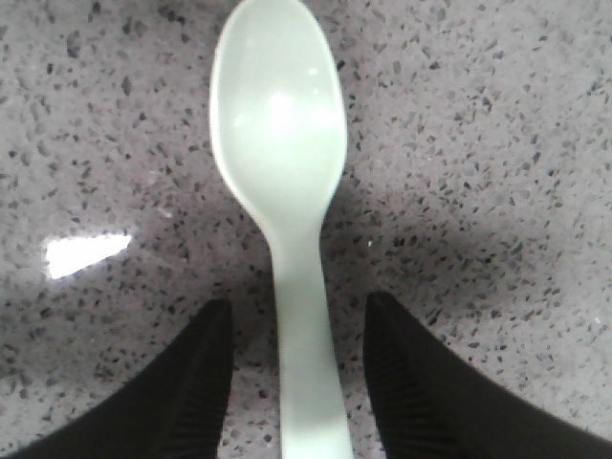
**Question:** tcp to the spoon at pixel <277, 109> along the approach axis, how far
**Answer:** 0.013m

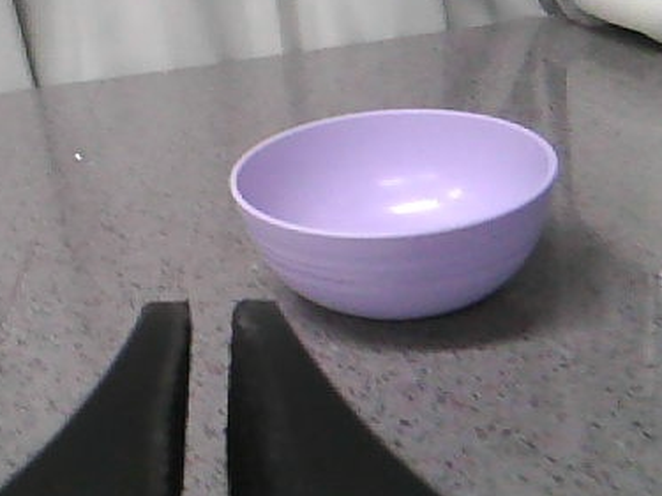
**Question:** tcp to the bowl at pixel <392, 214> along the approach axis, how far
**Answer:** 0.273m

